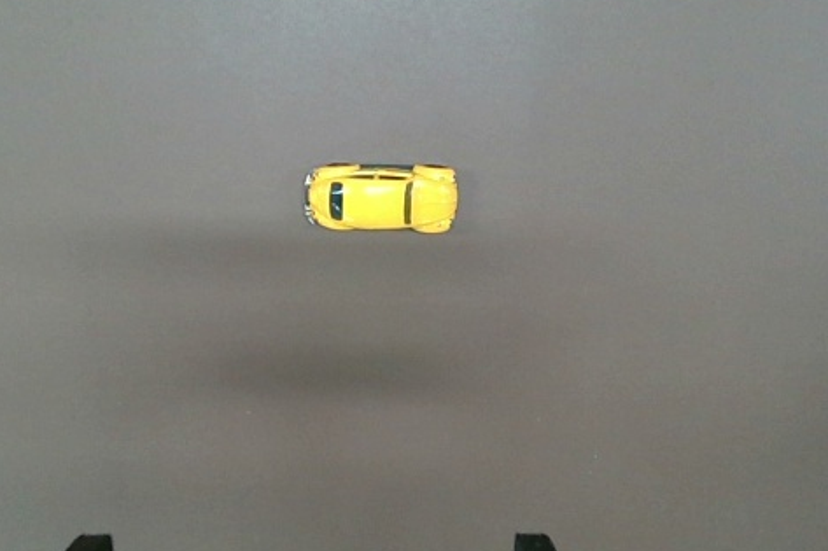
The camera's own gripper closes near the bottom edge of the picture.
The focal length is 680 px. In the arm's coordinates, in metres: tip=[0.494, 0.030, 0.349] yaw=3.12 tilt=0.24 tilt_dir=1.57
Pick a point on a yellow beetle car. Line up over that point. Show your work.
Yellow beetle car: pixel (347, 195)
Spot straight below the gripper: (340, 227)
Error right in the image ~ 0.005 m
Error up in the image ~ 0.024 m
Image right, in the arm's axes = (cos(yaw), sin(yaw)) = (cos(3.12), sin(3.12)) = (-1.000, 0.022)
Image up, in the arm's axes = (-sin(yaw), cos(yaw)) = (-0.022, -1.000)
Move = error right * image right + error up * image up = 0.005 * (-1.000, 0.022) + 0.024 * (-0.022, -1.000) = (-0.006, -0.024) m
Target = tip + move = (0.494, 0.030) + (-0.006, -0.024) = (0.488, 0.006) m
Distance to move = sqrt((-0.006)**2 + (-0.024)**2) = 0.025 m
Lined up before moving (within 0.02 m)? 0.025 >= 0.02, so no
